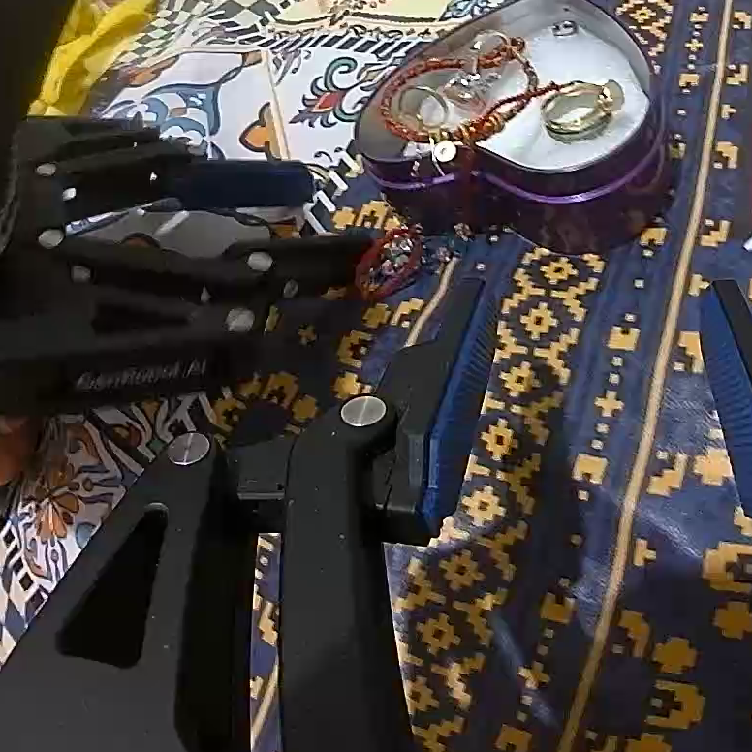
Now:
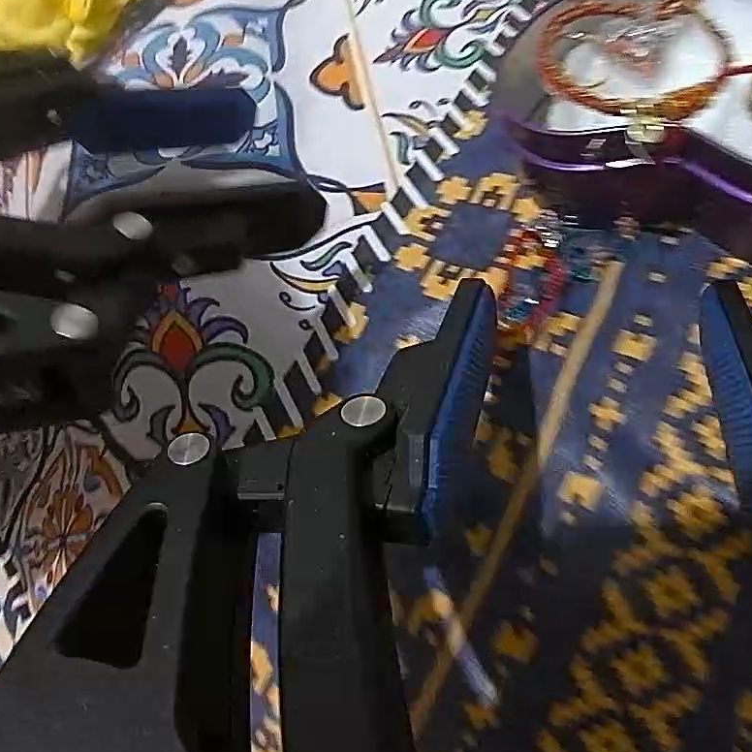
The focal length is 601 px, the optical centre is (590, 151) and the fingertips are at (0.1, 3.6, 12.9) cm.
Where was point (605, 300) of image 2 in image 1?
[443, 287]
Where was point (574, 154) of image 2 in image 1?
[404, 176]
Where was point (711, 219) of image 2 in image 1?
[528, 220]
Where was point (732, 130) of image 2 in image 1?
[536, 147]
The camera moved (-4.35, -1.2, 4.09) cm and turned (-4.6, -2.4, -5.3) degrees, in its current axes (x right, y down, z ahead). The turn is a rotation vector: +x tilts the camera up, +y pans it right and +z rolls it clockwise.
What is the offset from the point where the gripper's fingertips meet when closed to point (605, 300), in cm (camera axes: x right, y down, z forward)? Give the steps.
Same point in image 1: (443, 287)
Lens distortion: small
Corrected for the turn = (443, 287) rotated by (4.6, 2.4, 5.3) degrees = (462, 223)
Disparity in x = 462 − 605 = -143 px
Pixels from centre = 462 − 590 = -128 px
Depth = (focal length × move right − pixels from centre × move ahead) ÷ disparity = (601 × (-4.35) − (-128) × 4.09) ÷ (-143) = (-2614.35 − (-523.52)) ÷ (-143) = -2090.83 ÷ (-143) = 14.6 cm
Right of the camera = (x − centre x) × depth ÷ focal length = (605 − 590) × 14.6 ÷ 601 = 0.4 cm
Down from the camera = (y − centre y) × depth ÷ focal length = (300 − 151) × 14.6 ÷ 601 = 3.6 cm
From the fingertips = (right, down, depth) − fingertips = (0.4, 3.6, 14.6) − (0.1, 3.6, 12.9) = (0.3, 0.0, 1.7) cm
Is that point where the fingertips would close? no
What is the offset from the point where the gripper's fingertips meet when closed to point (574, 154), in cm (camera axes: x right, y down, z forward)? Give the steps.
Same point in image 1: (404, 176)
Lens distortion: small
Corrected for the turn = (404, 176) rotated by (4.6, 2.4, 5.3) degrees = (432, 112)
Disparity in x = 432 − 574 = -142 px
Pixels from centre = 432 − 590 = -158 px
Depth = (focal length × move right − pixels from centre × move ahead) ÷ disparity = (601 × (-4.35) − (-158) × 4.09) ÷ (-142) = (-2614.35 − (-646.22)) ÷ (-142) = -1968.13 ÷ (-142) = 13.9 cm
Right of the camera = (x − centre x) × depth ÷ focal length = (574 − 590) × 13.9 ÷ 601 = -0.4 cm
Down from the camera = (y − centre y) × depth ÷ focal length = (154 − 151) × 13.9 ÷ 601 = 0.1 cm
From the fingertips = (right, down, depth) − fingertips = (-0.4, 0.1, 13.9) − (0.1, 3.6, 12.9) = (-0.5, -3.5, 1.0) cm
Is that point where the fingertips would close? no
